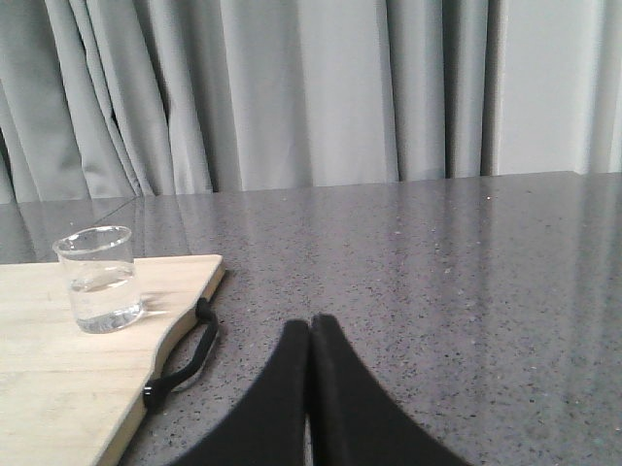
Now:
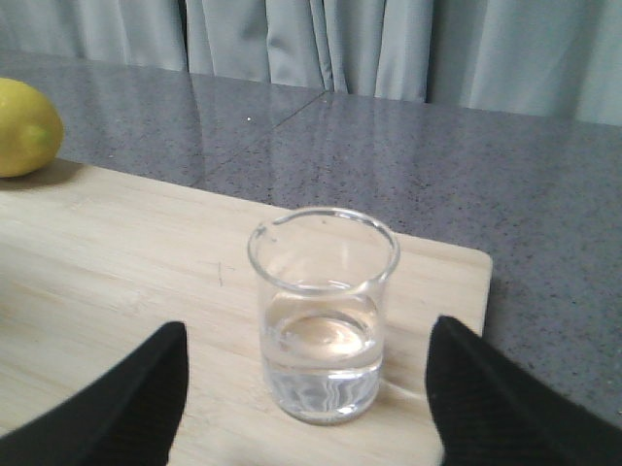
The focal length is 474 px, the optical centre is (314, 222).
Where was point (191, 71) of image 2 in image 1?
[19, 201]
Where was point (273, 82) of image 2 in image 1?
[93, 197]
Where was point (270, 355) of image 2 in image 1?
[74, 300]
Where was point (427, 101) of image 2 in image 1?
[214, 191]
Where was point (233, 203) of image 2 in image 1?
[57, 265]
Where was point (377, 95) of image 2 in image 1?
[177, 193]
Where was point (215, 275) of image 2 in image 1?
[45, 297]
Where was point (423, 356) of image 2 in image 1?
[170, 299]
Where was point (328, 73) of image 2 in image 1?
[136, 184]
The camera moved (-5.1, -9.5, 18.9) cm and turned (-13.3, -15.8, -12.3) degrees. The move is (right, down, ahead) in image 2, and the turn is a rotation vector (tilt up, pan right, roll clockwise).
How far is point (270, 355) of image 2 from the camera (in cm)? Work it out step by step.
In image 1: (74, 300)
Lens distortion: small
With the camera's turn undone = (74, 300) rotated by (13.3, 15.8, 12.3) degrees = (222, 153)
Shift in y = 153 − 355 = -202 px
Pixels from centre = 153 − 222 = -69 px
Depth = (focal length × move down − pixels from centre × move ahead) / shift = (474 × (-9.5) − (-69) × 18.9) / (-202) = (-4503 − (-1304.1)) / (-202) = -3198.9 / (-202) = 15.8 cm
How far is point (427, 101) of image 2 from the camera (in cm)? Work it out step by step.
In image 1: (214, 191)
Lens distortion: small
With the camera's turn undone = (214, 191) rotated by (13.3, 15.8, 12.3) degrees = (366, 71)
Shift in x = 366 − 427 = -61 px
Pixels from centre = 366 − 314 = 52 px
Depth = (focal length × move right − pixels from centre × move ahead) / shift = (474 × (-5.1) − 52 × 18.9) / (-61) = (-2417.4 − 982.8) / (-61) = -3400.2 / (-61) = 55.7 cm
